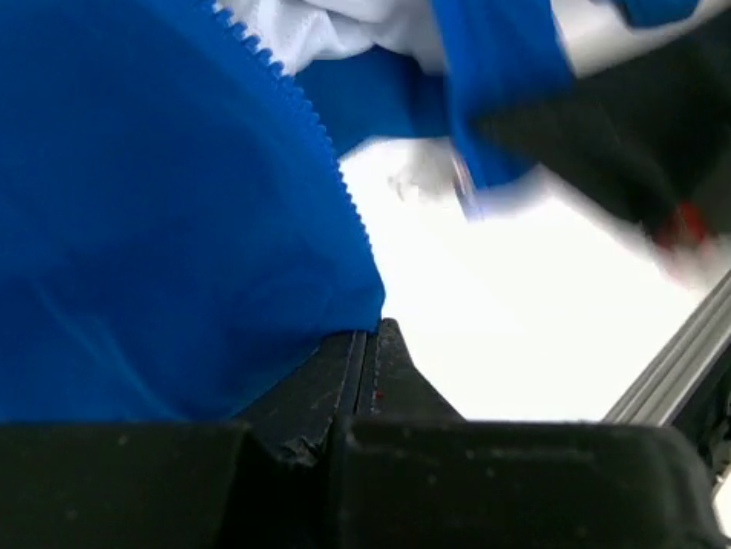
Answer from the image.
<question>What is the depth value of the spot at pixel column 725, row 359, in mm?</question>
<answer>It's 460 mm away.</answer>
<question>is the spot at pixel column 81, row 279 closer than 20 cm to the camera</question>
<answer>yes</answer>
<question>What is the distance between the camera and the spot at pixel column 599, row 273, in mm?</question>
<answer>365 mm, roughly.</answer>
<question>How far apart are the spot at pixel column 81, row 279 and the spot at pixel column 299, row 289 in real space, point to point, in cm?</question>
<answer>I'd say 5.4 cm.</answer>
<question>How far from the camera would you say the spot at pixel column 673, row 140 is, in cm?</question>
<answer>The spot at pixel column 673, row 140 sits about 18.6 cm away.</answer>
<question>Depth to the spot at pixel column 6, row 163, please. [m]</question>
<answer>It's 0.137 m away.</answer>
